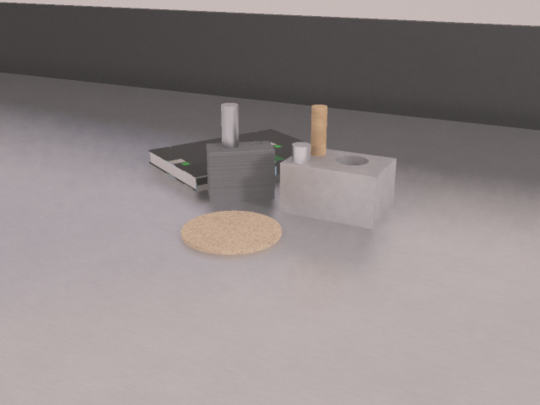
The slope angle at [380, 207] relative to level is 90°.
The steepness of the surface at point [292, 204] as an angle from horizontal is 90°.
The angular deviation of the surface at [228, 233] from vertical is 90°.
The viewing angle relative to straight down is 69°.
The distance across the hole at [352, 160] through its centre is 3.5 centimeters.
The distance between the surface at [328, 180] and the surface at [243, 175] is 10.6 centimeters.
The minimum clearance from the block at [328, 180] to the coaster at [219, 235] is 2.5 centimeters.
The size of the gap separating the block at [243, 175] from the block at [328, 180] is 2.2 centimeters.
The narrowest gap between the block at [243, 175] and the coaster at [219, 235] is 3.7 centimeters.
